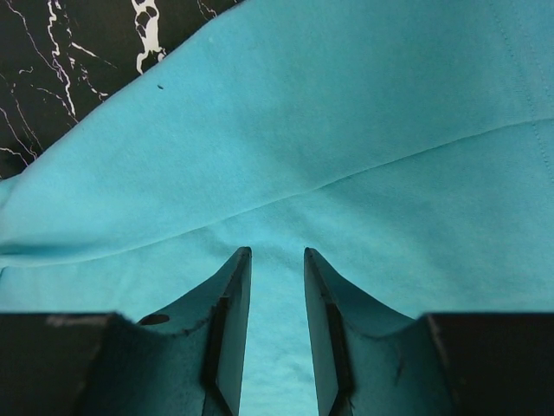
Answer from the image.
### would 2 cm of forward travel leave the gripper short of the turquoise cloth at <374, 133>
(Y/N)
Y

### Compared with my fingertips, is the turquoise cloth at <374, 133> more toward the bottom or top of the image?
The turquoise cloth at <374, 133> is nearer the top of the image than the fingertips.

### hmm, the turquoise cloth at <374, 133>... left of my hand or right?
The turquoise cloth at <374, 133>? right.

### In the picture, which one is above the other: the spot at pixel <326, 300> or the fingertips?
In the picture, the fingertips are above the spot at pixel <326, 300>.

